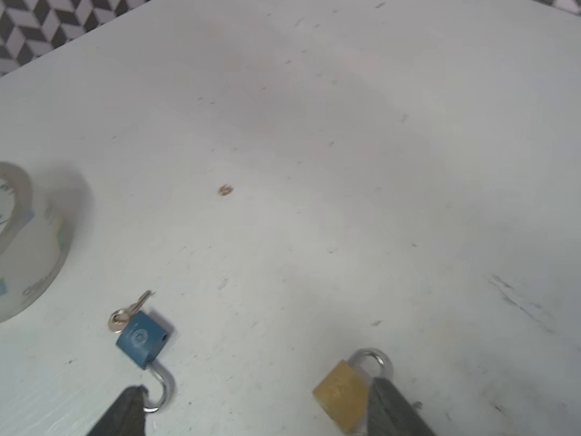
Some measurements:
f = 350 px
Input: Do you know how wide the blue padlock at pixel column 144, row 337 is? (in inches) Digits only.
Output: 1.0
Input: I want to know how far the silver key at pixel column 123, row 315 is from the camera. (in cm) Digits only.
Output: 23.7
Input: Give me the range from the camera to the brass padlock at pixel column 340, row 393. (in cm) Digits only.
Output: 18.9
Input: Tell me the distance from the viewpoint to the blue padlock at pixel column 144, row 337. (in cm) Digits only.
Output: 22.0
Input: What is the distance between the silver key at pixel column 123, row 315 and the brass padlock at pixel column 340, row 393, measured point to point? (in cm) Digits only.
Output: 14.2
